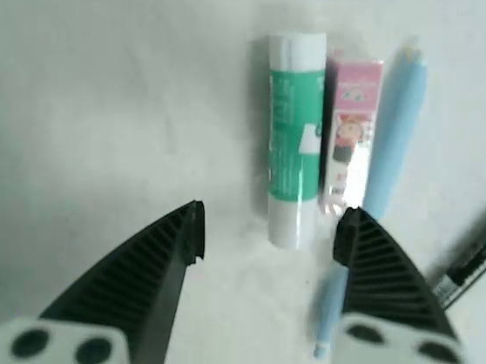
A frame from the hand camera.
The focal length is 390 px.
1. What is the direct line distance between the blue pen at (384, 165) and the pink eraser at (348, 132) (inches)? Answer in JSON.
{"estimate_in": 1.0}
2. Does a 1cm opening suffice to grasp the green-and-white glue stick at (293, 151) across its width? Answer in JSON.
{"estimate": false}
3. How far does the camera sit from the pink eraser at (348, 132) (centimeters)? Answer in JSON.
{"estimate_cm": 15.5}
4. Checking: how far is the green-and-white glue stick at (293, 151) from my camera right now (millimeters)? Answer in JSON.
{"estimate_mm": 152}
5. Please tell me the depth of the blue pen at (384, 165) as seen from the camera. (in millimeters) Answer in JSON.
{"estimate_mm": 166}
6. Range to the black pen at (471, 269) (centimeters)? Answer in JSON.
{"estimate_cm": 17.9}
